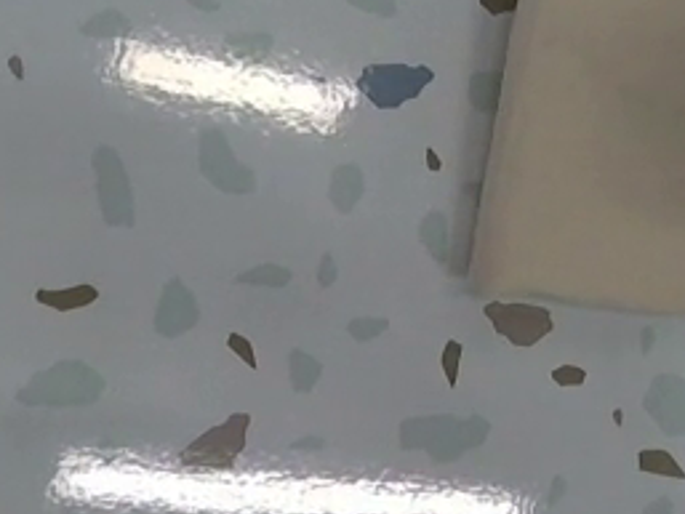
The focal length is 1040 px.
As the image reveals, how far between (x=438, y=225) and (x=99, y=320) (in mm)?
90

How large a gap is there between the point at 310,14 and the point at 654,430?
0.15 meters

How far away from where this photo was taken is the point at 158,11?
248mm

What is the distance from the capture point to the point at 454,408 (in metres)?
0.28

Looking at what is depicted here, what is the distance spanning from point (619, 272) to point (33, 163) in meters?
0.15

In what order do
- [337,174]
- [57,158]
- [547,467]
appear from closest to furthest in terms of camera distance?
[57,158], [337,174], [547,467]

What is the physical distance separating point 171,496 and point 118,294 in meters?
0.05

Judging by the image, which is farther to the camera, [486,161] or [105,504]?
[486,161]

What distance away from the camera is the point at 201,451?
0.26 metres

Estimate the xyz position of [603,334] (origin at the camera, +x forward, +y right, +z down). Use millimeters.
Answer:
(290, 73, 22)

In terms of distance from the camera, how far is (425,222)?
27.2 centimetres

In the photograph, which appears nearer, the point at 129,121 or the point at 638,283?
the point at 129,121

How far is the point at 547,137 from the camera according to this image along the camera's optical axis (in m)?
0.26

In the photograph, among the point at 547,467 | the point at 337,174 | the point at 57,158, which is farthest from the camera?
the point at 547,467

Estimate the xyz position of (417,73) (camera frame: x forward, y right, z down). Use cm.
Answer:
(26.7, 1.9, -4.5)

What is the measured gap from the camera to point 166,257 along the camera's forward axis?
253 mm

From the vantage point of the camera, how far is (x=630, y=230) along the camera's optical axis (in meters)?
0.27

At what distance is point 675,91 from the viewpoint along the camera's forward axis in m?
0.26

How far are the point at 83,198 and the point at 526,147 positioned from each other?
0.351 feet

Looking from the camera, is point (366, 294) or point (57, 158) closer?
point (57, 158)

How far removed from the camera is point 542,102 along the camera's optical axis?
10.11 inches

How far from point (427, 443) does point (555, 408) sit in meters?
0.04

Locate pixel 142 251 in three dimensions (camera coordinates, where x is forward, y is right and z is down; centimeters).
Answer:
(25.1, -4.8, -0.1)
